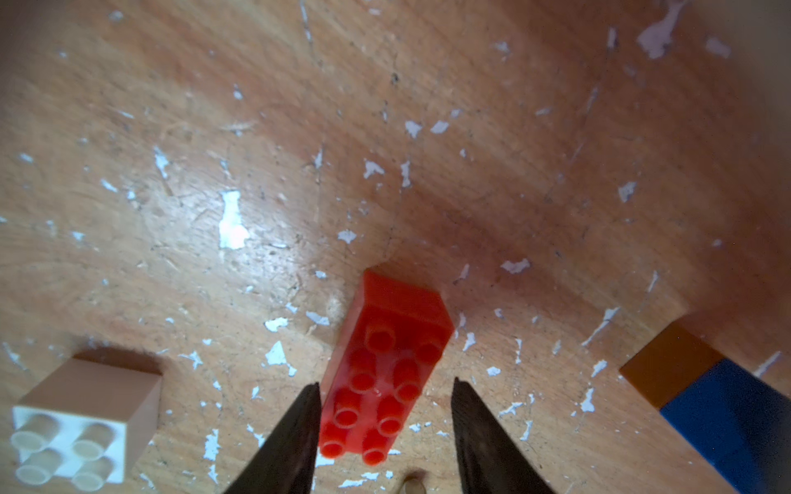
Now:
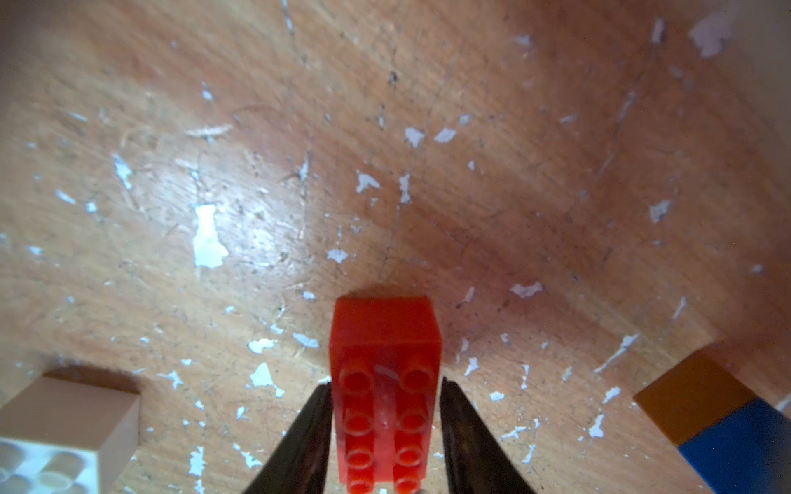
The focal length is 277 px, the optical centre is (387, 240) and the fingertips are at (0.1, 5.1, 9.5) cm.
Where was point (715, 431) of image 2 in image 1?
[691, 391]
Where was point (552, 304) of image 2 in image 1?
[539, 279]
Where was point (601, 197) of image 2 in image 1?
[575, 179]
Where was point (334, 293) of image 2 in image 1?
[344, 272]
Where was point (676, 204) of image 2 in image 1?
[640, 185]
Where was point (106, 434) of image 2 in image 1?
[133, 408]
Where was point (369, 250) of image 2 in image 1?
[375, 231]
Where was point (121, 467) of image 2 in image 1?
[140, 451]
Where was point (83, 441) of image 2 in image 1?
[114, 413]
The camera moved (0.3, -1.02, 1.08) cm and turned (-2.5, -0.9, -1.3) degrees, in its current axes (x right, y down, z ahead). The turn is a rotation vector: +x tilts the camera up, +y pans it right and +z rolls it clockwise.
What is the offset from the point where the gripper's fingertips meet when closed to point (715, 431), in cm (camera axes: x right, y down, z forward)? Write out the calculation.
Match in image 1: (691, 391)
Lens distortion: small
Without the rotation = (691, 391) rotated by (2.5, 0.9, 1.3) degrees = (690, 385)
Disparity in y = 385 - 431 = -46 px
Pixels from centre = 385 - 240 = 145 px
Depth = (focal length * move down - pixels from centre * move ahead) / disparity = (277 * (-1.02) - 145 * 1.08) / (-46) = (-282.54 - 156.6) / (-46) = -439.14 / (-46) = 9.5 cm
Right of the camera ~ 11.3 cm
Down from the camera ~ 6.2 cm
Offset = (right, down, depth) - fingertips = (11.3, 6.2, 9.5) - (0.1, 5.1, 9.5) = (11.2, 1.1, 0.0) cm
Between the fingers? no
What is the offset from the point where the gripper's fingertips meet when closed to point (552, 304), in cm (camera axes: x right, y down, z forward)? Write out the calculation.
Match in image 1: (539, 279)
Lens distortion: small
Without the rotation = (539, 279) rotated by (2.5, 0.9, 1.3) degrees = (543, 271)
Disparity in y = 271 - 304 = -33 px
Pixels from centre = 271 - 240 = 31 px
Depth = (focal length * move down - pixels from centre * move ahead) / disparity = (277 * (-1.02) - 31 * 1.08) / (-33) = (-282.54 - 33.48) / (-33) = -316.02 / (-33) = 9.6 cm
Right of the camera = (x - centre x) * depth / focal length = (552 - 387) * 9.6 / 277 = 5.7 cm
Down from the camera = (y - centre y) * depth / focal length = (304 - 240) * 9.6 / 277 = 2.2 cm
Offset = (right, down, depth) - fingertips = (5.7, 2.2, 9.6) - (0.1, 5.1, 9.5) = (5.6, -2.9, 0.1) cm
Between the fingers? no
